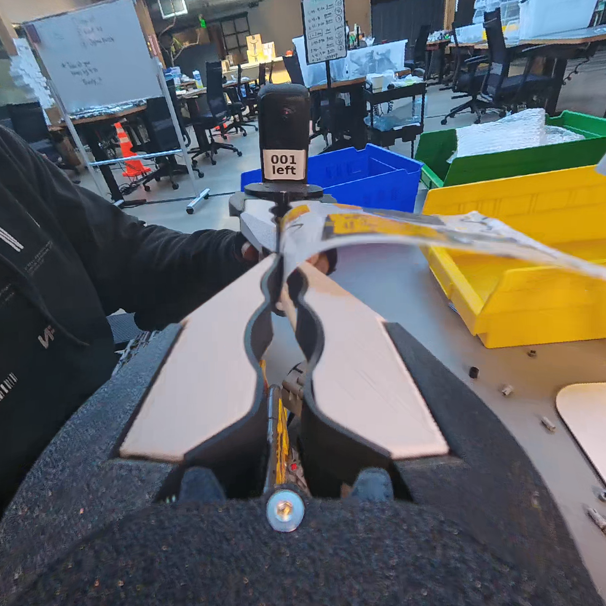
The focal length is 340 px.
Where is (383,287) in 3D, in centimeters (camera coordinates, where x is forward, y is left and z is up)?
(46.7, -10.8, 2.4)

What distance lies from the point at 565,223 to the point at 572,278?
23.9 cm

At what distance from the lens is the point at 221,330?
92 mm

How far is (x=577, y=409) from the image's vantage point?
28.9 centimetres

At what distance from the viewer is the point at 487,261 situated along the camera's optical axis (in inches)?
18.73

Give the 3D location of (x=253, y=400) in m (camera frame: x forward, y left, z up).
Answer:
(0.074, 0.011, -0.021)

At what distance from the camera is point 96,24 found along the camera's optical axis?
2276 mm

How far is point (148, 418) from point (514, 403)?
323 mm

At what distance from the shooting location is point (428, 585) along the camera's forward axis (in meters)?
0.046

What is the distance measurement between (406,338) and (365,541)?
0.171 feet

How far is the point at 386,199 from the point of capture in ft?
1.852

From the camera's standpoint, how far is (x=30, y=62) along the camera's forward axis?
14.264 ft

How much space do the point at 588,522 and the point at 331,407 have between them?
26.4cm

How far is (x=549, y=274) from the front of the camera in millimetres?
288

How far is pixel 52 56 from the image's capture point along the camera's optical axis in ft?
7.964

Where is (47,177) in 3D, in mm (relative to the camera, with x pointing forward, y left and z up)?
(366, 289, 143)
